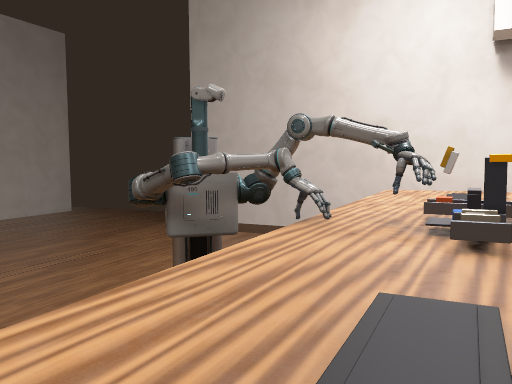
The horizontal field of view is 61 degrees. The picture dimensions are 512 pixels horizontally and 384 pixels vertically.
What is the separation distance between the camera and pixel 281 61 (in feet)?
17.804

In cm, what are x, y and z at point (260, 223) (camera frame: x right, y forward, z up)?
(5.9, 571.0, -41.4)

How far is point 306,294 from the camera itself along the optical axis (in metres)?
0.668

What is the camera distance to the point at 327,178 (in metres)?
5.266

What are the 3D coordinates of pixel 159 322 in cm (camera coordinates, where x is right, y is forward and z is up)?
(-12.4, 55.6, -16.7)

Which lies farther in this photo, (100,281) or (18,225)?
(18,225)

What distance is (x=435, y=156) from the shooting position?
4713mm

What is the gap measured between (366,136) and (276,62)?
4256 mm

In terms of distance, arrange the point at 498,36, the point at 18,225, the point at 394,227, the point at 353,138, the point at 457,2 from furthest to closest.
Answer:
1. the point at 18,225
2. the point at 457,2
3. the point at 498,36
4. the point at 353,138
5. the point at 394,227

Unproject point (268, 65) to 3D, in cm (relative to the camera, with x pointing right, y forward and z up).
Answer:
(15.9, 550.8, 160.4)

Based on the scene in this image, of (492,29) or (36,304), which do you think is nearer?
(36,304)

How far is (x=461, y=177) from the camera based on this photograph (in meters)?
4.614

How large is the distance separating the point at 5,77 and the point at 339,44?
560.9 centimetres

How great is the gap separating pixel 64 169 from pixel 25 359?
865.0cm

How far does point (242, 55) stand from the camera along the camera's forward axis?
18.572 feet

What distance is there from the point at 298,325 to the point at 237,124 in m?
5.334

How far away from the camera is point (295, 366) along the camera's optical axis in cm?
43.5

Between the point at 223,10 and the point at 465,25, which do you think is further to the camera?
the point at 223,10

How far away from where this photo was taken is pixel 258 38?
5.544 metres

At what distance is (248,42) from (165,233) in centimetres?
272.3

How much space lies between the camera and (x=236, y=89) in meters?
5.733

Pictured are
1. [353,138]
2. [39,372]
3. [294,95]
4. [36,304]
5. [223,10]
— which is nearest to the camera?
[39,372]

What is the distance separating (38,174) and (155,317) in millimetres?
8238
